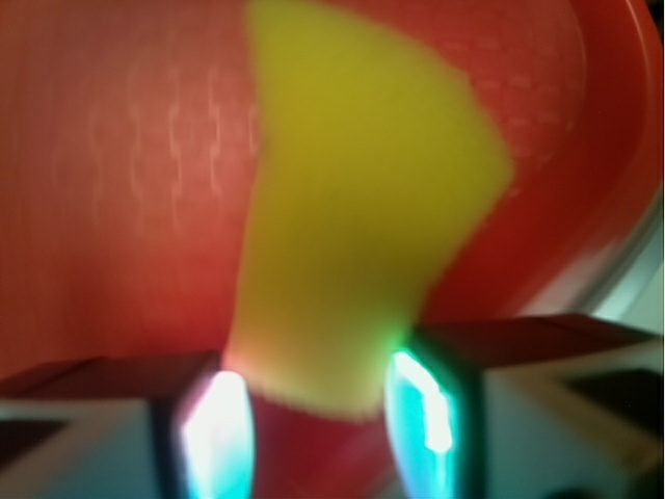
quick q: the surface at (x=419, y=57) under 10 cm from the cam?
A. Yes B. No
A
Tell me the distance from the viewpoint to the surface at (x=174, y=90).
A. 10.7 cm B. 7.3 cm C. 22.7 cm D. 15.6 cm
B
Estimate the real-world distance between the surface at (x=224, y=306) and the surface at (x=486, y=86).
A. 14.1 cm B. 8.1 cm
B
Does the gap between the lens and the surface at (x=619, y=290) exceed 4.7 cm?
A. Yes B. No
A
